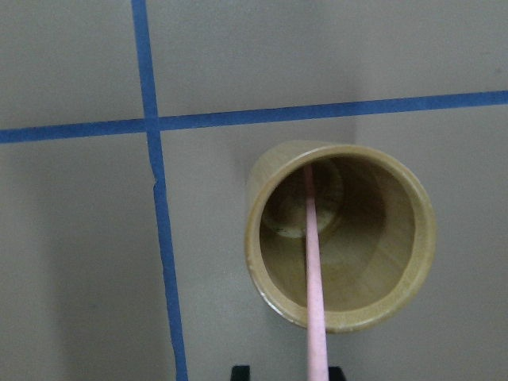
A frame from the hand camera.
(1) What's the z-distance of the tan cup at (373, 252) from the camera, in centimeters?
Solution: Its depth is about 20.5 centimeters.
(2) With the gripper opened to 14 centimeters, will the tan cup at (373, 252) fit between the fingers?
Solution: Yes.
